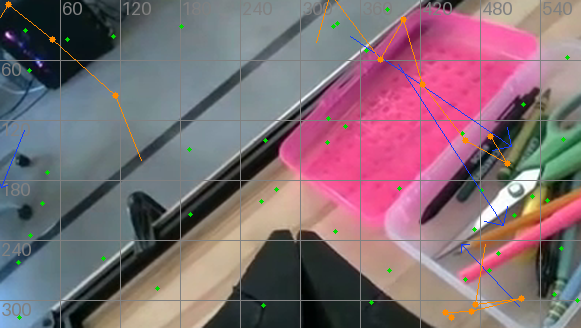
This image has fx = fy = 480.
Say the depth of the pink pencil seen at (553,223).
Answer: 1.1 ft
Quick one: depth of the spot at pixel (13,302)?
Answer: 6.1 ft
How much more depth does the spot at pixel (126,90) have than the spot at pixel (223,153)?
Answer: 1.9 ft
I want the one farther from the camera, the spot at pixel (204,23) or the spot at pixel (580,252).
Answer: the spot at pixel (204,23)
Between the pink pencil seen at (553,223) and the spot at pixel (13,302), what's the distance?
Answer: 6.9 ft
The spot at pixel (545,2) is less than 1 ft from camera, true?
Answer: no
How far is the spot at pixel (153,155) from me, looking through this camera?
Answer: 6.7 ft
